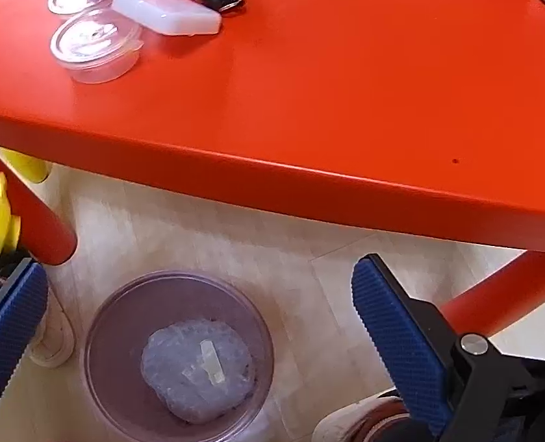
What depth does the camera see the white plastic box at x=169, y=13 at?
Answer: 0.197 metres.
between the surface at x=267, y=30 and the red table at x=327, y=122 which is further from camera
Answer: The surface at x=267, y=30 sits farther back.
Relative to the camera, is the surface at x=151, y=33 nearer than the surface at x=53, y=350? (yes/no)
Answer: yes
